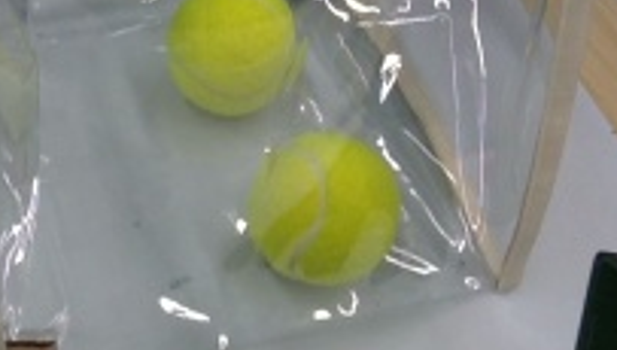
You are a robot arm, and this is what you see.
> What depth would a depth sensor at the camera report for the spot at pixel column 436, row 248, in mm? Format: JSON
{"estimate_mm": 342}
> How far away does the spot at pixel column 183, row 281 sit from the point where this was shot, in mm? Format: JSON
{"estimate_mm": 299}
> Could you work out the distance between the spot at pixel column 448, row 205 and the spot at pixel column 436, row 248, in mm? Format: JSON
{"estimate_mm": 27}
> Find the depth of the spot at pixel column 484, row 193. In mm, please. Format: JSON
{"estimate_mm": 351}
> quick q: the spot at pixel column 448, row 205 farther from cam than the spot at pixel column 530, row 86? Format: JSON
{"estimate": true}
